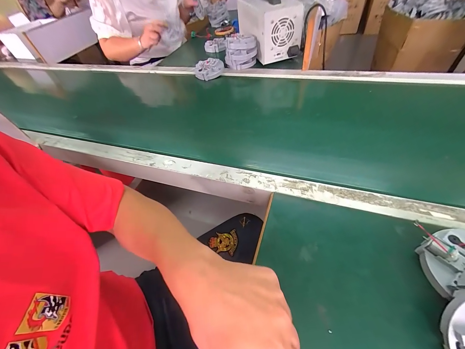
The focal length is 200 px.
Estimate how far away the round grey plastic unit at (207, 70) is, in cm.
72.0
